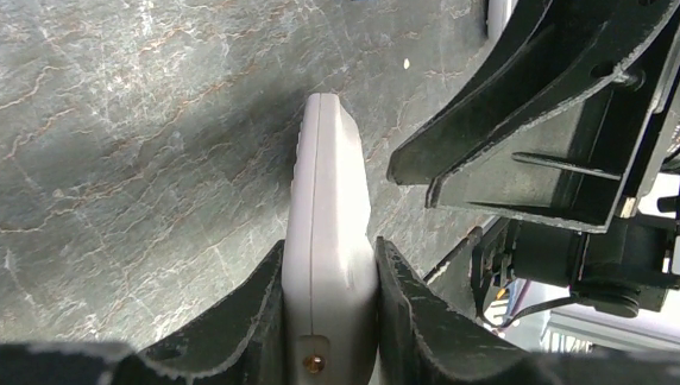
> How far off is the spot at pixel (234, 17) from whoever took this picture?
The spot at pixel (234, 17) sits about 17.9 centimeters away.
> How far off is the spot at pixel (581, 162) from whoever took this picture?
The spot at pixel (581, 162) sits about 21.2 centimeters away.
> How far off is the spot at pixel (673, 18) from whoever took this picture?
The spot at pixel (673, 18) sits about 18.8 centimeters away.
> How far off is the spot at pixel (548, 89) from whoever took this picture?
The spot at pixel (548, 89) sits about 19.4 centimeters away.
